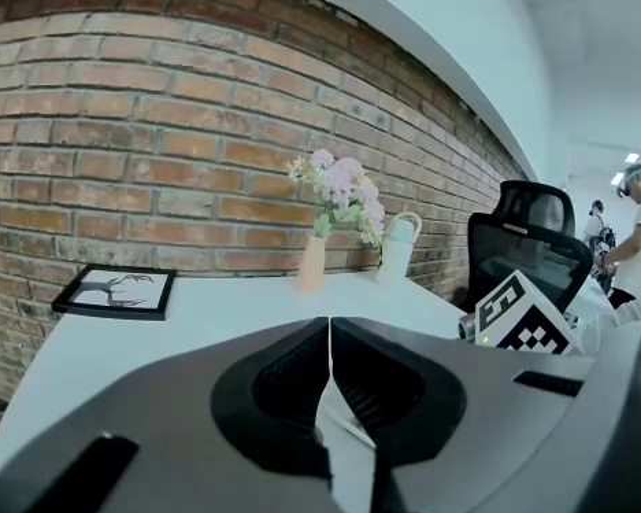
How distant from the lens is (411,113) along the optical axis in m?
0.505

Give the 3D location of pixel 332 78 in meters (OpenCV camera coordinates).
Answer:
(0.026, -0.410, 0.372)

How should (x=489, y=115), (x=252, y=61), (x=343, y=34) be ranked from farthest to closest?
(x=489, y=115) > (x=343, y=34) > (x=252, y=61)

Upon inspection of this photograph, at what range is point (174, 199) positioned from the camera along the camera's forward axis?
343 millimetres

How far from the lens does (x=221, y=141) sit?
33.9 centimetres

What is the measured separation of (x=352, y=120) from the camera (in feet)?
1.437

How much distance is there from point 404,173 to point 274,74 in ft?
1.508

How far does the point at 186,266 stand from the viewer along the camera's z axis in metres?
0.404

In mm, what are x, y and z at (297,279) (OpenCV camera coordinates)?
(-50, 51, 464)

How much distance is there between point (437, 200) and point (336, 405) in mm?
743

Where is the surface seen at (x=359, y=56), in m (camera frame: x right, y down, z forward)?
(0.099, -0.500, 0.370)

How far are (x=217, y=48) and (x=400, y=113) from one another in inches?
19.92

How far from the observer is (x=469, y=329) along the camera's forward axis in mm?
181

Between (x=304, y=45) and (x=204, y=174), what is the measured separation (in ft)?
1.192

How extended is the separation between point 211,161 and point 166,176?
9.2 centimetres

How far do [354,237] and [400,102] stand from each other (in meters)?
0.430

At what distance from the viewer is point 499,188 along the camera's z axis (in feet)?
3.250

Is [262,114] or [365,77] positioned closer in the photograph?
[262,114]

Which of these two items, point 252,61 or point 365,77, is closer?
point 252,61

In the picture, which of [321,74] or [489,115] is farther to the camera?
[489,115]

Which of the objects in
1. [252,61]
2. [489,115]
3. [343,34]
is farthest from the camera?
[489,115]

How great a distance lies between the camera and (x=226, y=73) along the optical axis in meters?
0.284

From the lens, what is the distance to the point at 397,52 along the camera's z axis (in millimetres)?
401
